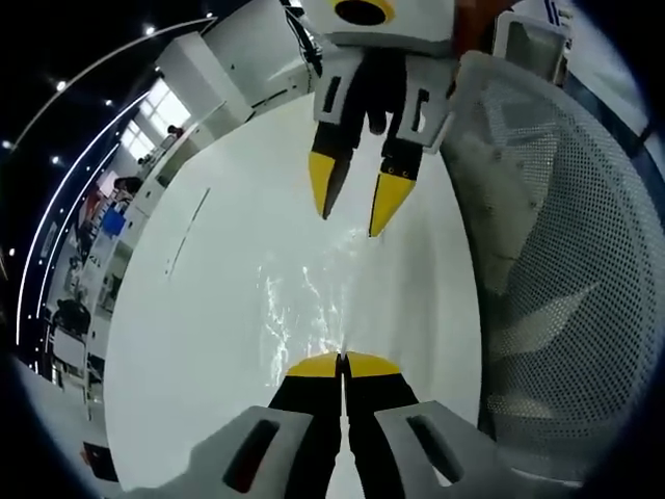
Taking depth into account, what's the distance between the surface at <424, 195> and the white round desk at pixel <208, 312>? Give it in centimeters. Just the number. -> 36
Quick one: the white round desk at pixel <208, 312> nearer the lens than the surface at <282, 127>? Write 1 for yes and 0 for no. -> 1
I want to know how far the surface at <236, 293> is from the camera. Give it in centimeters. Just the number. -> 29
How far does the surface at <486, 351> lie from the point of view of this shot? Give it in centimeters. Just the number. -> 15
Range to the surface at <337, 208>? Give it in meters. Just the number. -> 0.30
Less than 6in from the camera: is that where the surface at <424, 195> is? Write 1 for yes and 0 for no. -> 0
